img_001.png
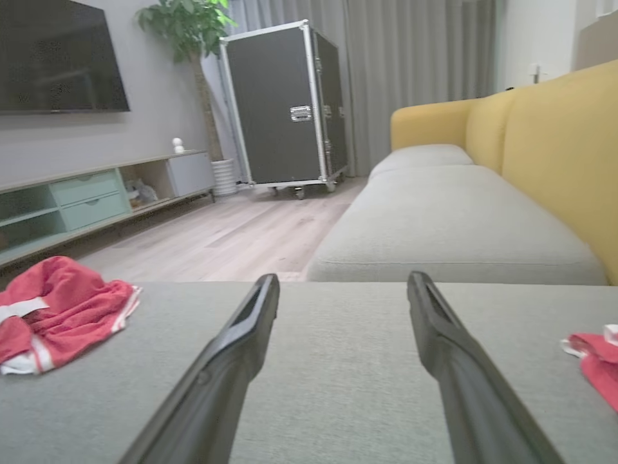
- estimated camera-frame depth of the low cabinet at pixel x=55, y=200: 1.91 m
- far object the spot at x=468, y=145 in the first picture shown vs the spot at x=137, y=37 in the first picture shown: the spot at x=137, y=37 in the first picture shown
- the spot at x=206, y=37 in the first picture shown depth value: 3.17 m
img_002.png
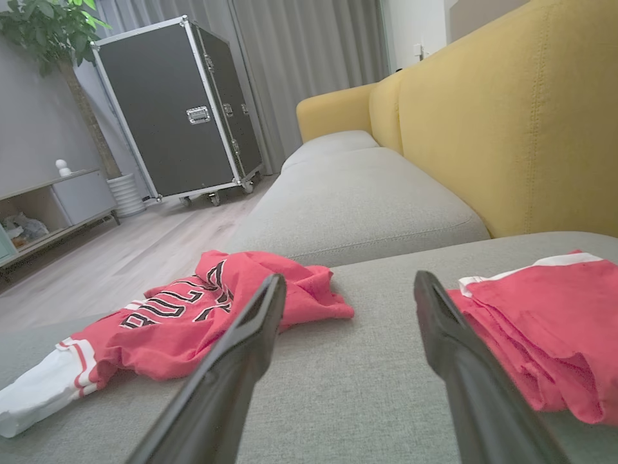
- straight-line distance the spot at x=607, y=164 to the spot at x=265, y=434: 0.60 m
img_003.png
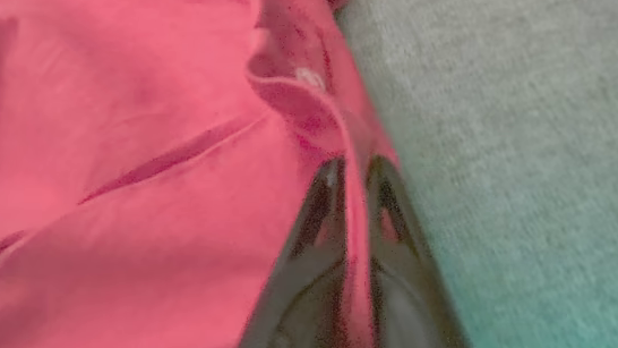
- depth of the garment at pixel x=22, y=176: 0.16 m
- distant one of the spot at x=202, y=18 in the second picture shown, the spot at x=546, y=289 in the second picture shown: the spot at x=202, y=18 in the second picture shown
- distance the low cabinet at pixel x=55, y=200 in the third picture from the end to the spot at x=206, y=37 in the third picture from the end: 2.11 m
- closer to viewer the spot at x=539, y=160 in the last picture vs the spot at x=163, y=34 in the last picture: the spot at x=539, y=160 in the last picture
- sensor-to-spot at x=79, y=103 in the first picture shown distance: 2.34 m
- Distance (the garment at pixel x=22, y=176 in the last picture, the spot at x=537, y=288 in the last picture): 0.14 m
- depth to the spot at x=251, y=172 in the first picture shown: 2.92 m
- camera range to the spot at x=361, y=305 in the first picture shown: 0.38 m
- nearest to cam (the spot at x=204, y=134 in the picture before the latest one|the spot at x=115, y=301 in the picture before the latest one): the spot at x=115, y=301 in the picture before the latest one
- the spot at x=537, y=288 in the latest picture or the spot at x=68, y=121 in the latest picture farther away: the spot at x=68, y=121 in the latest picture
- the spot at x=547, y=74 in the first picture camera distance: 1.65 m
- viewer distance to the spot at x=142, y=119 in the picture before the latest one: 2.58 m
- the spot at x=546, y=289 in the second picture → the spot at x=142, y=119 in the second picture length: 2.88 m
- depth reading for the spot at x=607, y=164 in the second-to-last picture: 0.44 m
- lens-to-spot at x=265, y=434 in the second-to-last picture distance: 0.21 m
